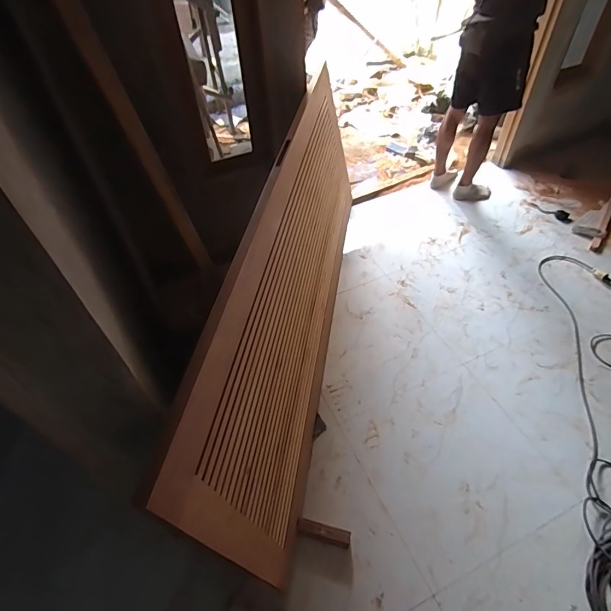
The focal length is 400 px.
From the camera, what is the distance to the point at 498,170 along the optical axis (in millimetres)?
2300

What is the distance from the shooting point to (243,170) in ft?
5.70

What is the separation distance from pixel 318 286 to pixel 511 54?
131.2 cm

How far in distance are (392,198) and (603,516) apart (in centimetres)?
168.7

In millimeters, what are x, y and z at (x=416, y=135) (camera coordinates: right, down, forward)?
(726, -1108, 2623)

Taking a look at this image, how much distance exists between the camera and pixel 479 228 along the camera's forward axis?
2.08 metres

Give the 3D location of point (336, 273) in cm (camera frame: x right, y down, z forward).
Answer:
(14.8, -15.1, 189.2)

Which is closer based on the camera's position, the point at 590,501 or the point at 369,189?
the point at 590,501

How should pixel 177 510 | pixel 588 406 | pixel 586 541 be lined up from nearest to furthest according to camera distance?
pixel 177 510, pixel 586 541, pixel 588 406

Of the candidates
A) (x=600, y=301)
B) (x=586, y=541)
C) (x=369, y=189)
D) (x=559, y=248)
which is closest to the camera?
(x=586, y=541)

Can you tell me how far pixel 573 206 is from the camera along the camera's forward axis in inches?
83.67

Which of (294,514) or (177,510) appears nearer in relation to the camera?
(177,510)

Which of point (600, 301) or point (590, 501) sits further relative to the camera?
point (600, 301)

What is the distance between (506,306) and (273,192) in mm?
1190

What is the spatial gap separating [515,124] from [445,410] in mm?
1679

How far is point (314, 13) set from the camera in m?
2.37

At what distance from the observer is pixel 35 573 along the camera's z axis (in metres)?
1.25

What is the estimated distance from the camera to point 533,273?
1850 mm

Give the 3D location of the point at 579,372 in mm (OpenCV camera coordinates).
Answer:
(1045, 257, 1532)

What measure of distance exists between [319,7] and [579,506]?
2735 mm

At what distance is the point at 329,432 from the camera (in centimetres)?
144.0

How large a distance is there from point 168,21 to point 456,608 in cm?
201.0

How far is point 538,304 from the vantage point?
174.0 centimetres
